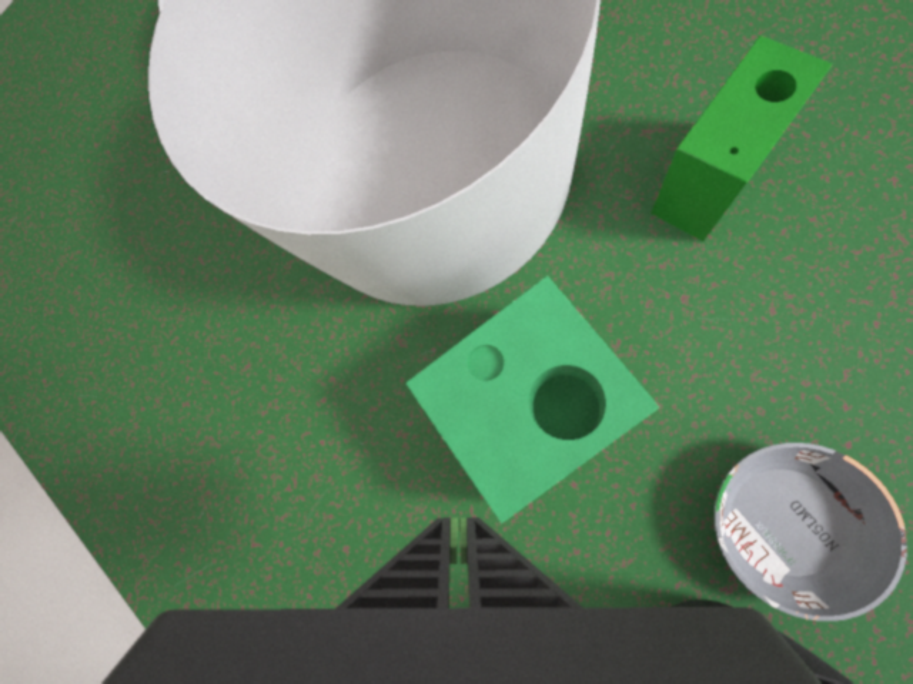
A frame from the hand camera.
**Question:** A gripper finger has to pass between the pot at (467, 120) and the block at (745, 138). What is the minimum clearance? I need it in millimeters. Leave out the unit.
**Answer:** 51

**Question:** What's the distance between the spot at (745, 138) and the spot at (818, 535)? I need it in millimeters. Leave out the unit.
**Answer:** 215

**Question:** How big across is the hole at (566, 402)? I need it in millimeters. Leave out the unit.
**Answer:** 37

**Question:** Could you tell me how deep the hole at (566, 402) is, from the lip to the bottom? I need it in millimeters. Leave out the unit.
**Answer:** 39

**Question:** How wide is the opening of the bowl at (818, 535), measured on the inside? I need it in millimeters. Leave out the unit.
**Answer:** 81

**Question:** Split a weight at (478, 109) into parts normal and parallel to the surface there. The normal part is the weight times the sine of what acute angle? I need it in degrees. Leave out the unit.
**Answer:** 90

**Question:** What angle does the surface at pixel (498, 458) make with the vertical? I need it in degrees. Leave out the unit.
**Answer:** 90

